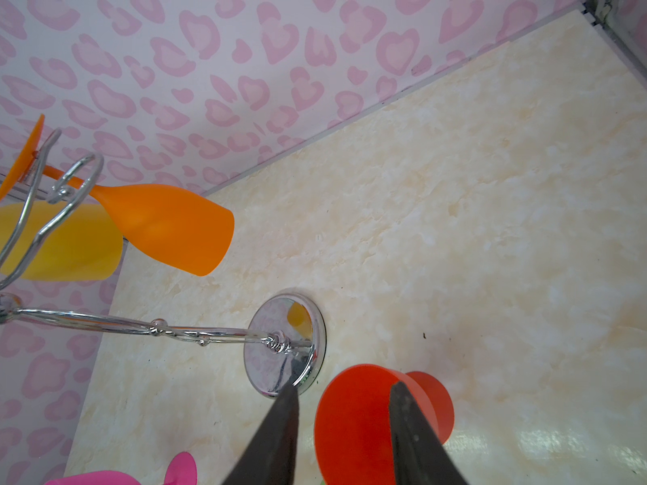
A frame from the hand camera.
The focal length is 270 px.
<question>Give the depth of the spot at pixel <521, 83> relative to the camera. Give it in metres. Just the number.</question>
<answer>0.385</answer>
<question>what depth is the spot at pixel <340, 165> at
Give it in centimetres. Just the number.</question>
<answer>51.2</answer>
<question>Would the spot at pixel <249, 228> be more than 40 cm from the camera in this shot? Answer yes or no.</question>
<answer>Yes</answer>
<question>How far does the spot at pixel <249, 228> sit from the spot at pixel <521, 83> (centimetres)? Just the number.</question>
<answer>52.8</answer>
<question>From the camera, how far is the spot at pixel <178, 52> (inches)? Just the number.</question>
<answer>18.4</answer>
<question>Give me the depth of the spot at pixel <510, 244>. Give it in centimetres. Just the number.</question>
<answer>32.0</answer>
